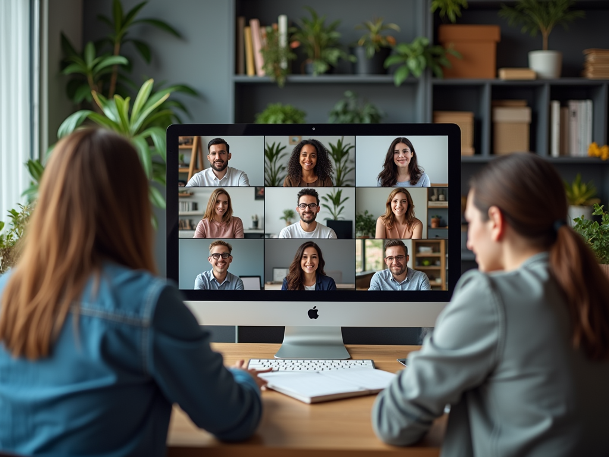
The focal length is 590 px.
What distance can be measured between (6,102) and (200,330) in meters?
2.60

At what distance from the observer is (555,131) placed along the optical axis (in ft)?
11.0

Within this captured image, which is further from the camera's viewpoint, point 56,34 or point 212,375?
point 56,34

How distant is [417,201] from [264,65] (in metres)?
2.12

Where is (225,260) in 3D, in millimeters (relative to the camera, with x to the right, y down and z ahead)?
(-194, 80, 1446)

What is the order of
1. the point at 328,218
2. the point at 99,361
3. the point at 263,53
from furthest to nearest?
the point at 263,53 → the point at 328,218 → the point at 99,361

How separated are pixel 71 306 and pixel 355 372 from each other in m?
0.68

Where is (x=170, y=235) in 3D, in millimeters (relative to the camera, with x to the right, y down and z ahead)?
(-333, 17, 1463)

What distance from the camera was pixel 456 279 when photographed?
144cm

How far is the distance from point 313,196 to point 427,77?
2.15 meters

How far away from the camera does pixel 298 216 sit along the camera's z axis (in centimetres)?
143

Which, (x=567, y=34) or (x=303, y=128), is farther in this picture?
(x=567, y=34)

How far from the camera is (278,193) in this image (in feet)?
4.74

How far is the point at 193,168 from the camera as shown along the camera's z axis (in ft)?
4.78

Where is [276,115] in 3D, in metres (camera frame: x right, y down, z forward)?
(-0.16, -0.64, 3.33)

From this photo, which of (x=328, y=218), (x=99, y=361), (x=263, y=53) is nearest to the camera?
(x=99, y=361)

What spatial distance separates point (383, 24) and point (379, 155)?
2416mm

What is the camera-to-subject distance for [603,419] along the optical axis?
878 mm

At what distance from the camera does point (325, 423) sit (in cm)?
102

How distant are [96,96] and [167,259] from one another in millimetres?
1959

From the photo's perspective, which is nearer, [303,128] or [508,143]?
[303,128]

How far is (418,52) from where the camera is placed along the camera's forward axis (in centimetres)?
321

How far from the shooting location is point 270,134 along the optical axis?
1.46 meters
